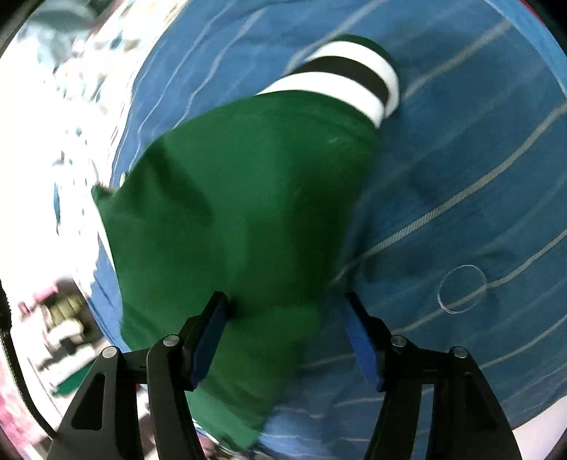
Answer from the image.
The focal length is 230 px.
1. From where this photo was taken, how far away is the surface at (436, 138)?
About 8.5 centimeters.
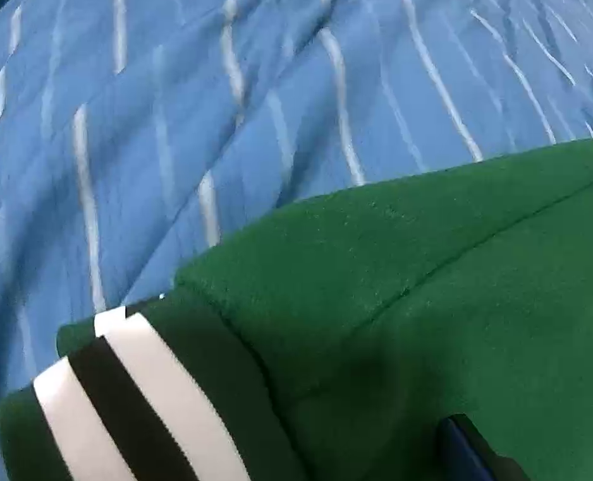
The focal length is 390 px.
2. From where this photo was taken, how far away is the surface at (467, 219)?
About 12.7 centimeters.
